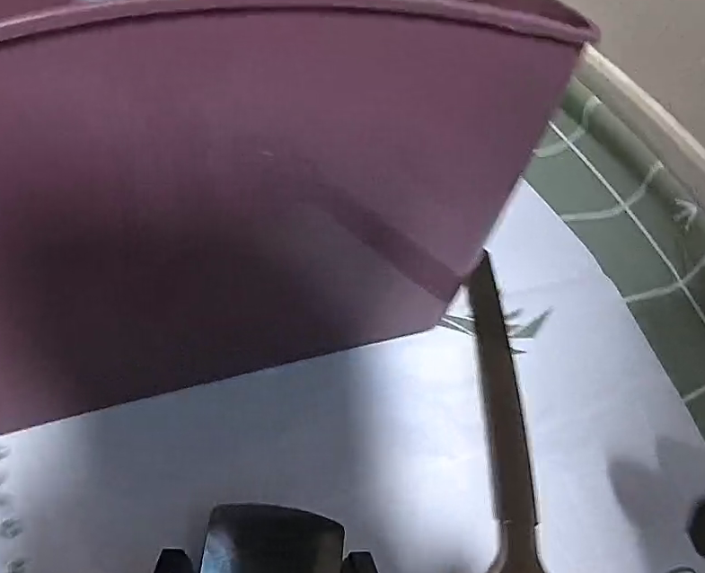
**Question:** nearer the camera? point (x=531, y=376) or point (x=208, y=212)
**Answer:** Point (x=208, y=212)

**Question:** Looking at this photo, what's the depth of point (x=565, y=328) in m?
**Answer:** 0.197 meters

**Question:** Camera distance of point (x=82, y=256) in m?
**Answer:** 0.095 meters

